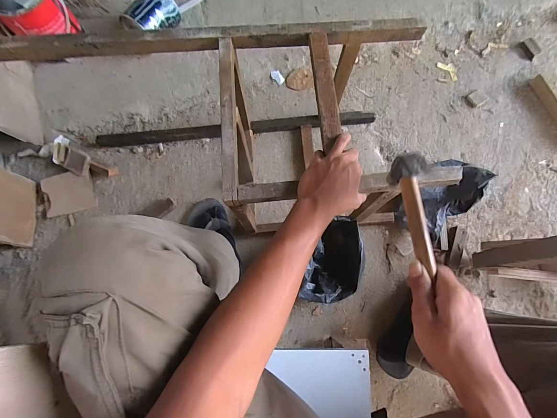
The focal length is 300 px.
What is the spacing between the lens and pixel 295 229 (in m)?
0.37

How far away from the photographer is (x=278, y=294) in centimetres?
30.5

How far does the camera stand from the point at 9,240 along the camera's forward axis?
2.388 feet

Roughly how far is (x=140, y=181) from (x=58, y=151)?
227 millimetres

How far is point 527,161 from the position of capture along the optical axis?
0.80 metres

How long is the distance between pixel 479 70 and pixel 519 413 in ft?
3.13

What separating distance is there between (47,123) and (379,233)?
3.090 ft

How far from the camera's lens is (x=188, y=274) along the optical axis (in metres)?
0.31

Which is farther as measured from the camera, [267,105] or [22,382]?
[267,105]

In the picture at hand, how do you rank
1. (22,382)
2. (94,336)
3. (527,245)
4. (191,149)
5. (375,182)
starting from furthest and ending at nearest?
(191,149)
(527,245)
(375,182)
(22,382)
(94,336)

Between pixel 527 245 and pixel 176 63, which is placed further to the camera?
pixel 176 63

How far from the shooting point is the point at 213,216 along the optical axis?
2.450 ft

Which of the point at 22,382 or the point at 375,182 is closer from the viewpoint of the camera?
the point at 22,382

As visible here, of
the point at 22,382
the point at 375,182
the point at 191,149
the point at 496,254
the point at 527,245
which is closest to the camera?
the point at 22,382

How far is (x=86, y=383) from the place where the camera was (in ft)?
0.77

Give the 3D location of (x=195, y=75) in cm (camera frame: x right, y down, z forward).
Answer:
(-23.4, -37.8, 85.9)

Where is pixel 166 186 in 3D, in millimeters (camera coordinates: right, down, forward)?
(-303, -59, 818)

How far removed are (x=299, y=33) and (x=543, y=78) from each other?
0.78 m

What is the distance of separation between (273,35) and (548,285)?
2.891 feet

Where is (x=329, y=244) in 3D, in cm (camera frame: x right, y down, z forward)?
(13.0, 8.9, 74.0)

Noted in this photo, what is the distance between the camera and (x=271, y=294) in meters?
0.30

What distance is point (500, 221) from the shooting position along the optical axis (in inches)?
30.17

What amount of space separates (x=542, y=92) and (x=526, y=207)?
1.138 feet
